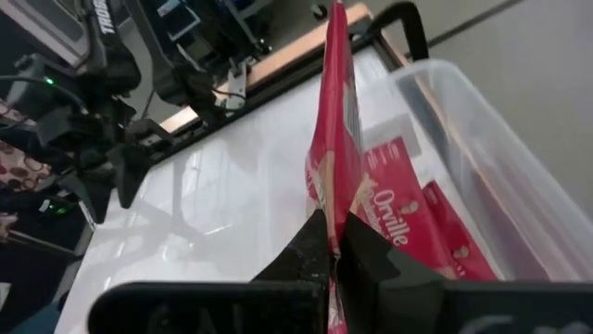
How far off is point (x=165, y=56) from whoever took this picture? 54.3 centimetres
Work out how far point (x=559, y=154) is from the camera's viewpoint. 102.2 centimetres
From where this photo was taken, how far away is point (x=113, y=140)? 39.7 centimetres
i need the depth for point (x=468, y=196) 28.7 centimetres
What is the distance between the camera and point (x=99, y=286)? 57.7 centimetres
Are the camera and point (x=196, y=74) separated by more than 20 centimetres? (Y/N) Y
